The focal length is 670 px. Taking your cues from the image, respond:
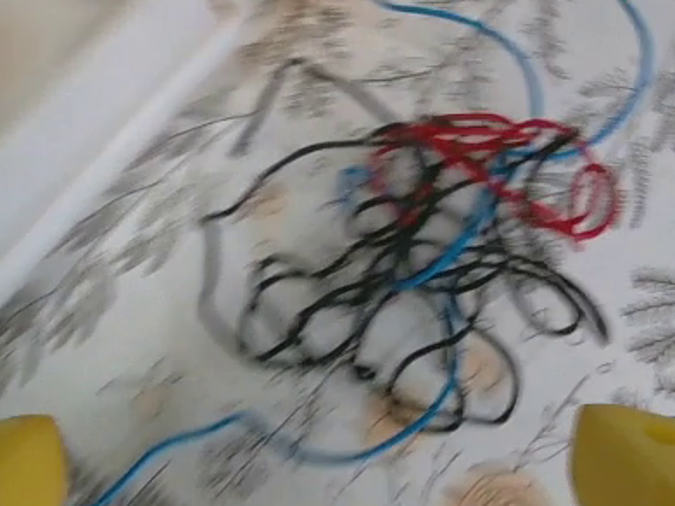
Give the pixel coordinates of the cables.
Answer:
(434,249)

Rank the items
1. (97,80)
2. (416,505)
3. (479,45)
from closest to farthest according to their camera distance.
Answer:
(97,80)
(416,505)
(479,45)

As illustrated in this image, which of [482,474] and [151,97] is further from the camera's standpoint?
[482,474]

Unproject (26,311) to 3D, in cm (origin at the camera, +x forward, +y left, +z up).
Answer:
(18.4, 8.7, -1.6)

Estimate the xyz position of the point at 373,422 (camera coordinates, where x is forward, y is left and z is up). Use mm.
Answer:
(186, -9, -45)

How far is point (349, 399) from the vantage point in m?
0.187

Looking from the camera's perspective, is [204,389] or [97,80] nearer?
[97,80]

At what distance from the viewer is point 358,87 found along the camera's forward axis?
0.202 metres

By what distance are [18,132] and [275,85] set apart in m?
0.079

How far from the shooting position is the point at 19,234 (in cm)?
15.1

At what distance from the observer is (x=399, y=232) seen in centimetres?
19.5

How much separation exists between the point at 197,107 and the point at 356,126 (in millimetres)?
48

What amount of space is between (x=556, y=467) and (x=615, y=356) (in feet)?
0.113

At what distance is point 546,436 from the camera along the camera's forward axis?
7.43 inches

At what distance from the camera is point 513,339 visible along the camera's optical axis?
0.192 meters

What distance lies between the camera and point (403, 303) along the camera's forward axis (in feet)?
0.629

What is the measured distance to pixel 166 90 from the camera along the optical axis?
0.537 feet

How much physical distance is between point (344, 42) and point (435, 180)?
0.169 feet
